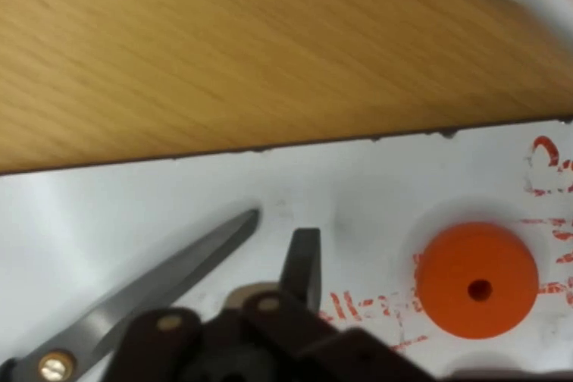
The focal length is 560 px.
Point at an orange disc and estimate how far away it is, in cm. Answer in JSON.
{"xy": [476, 276], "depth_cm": 16.8}
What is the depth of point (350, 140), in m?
0.17
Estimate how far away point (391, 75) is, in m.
0.17
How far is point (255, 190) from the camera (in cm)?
17.1
